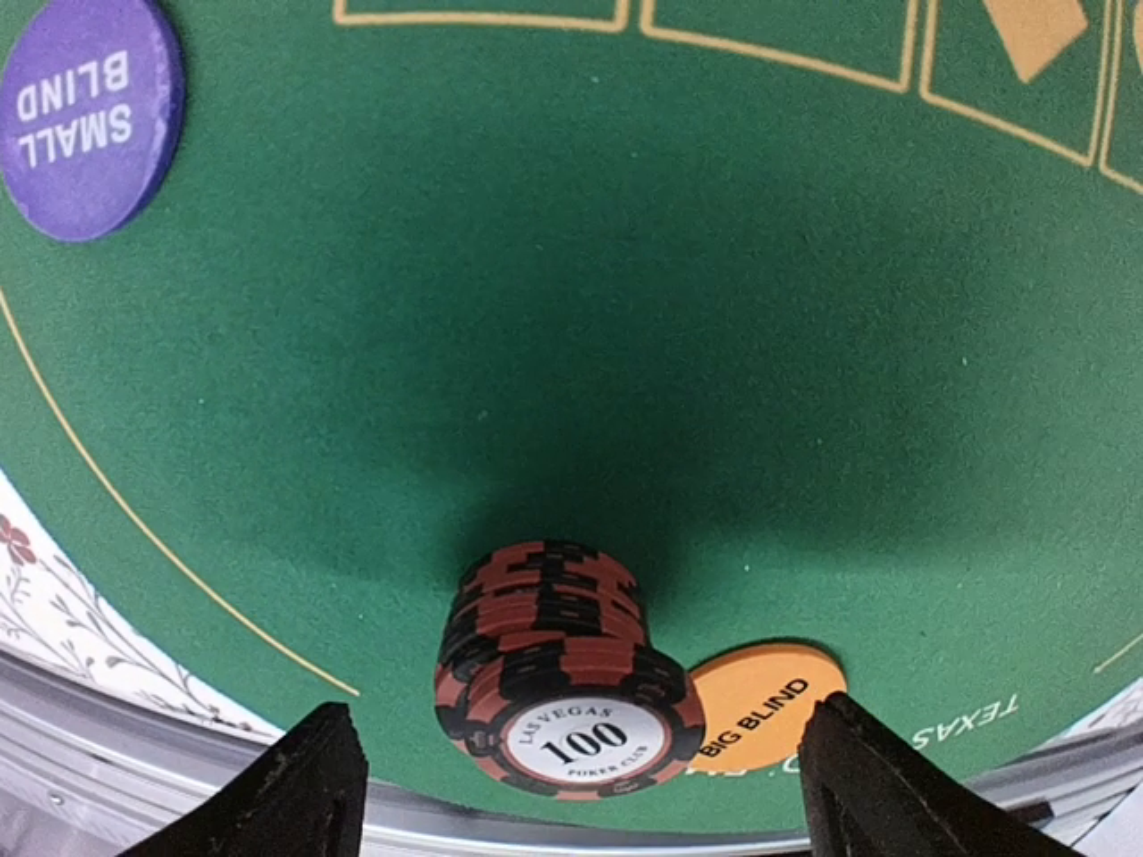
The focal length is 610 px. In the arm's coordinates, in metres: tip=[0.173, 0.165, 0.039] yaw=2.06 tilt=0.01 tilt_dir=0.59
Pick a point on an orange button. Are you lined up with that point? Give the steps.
Orange button: pixel (759, 691)
Going straight down, the gripper lands at: (582, 736)
Offset right in the image ≈ 0.042 m
Offset up in the image ≈ -0.026 m, after correcting for the viewing angle (in raw pixels, the point is above the landing spot)
Image right, in the arm's axes = (cos(yaw), sin(yaw)) = (cos(2.06), sin(2.06)) = (-0.470, 0.883)
Image up, in the arm's axes = (-sin(yaw), cos(yaw)) = (-0.883, -0.470)
Move = offset right × image right + offset up × image up = 0.042 × (-0.470, 0.883) + (-0.026) × (-0.883, -0.470) = (0.003, 0.049) m
Target = tip + move = (0.173, 0.165) + (0.003, 0.049) = (0.176, 0.214) m
Distance to move = √(0.003² + 0.049²) = 0.049 m
Lined up (within 0.02 m)? 0.049 ≥ 0.02, so no
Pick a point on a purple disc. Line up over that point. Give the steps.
Purple disc: pixel (93, 88)
Going straight down, the gripper lands at: (582, 736)
Offset right in the image ≈ -0.078 m
Offset up in the image ≈ 0.111 m
Image right, in the arm's axes = (cos(yaw), sin(yaw)) = (cos(2.06), sin(2.06)) = (-0.470, 0.883)
Image up, in the arm's axes = (-sin(yaw), cos(yaw)) = (-0.883, -0.470)
Move = offset right × image right + offset up × image up = -0.078 × (-0.470, 0.883) + 0.111 × (-0.883, -0.470) = (-0.061, -0.121) m
Target = tip + move = (0.173, 0.165) + (-0.061, -0.121) = (0.112, 0.044) m
Distance to move = √((-0.061)² + (-0.121)²) = 0.136 m
Lined up already (within 0.02 m)? 0.136 ≥ 0.02, so no
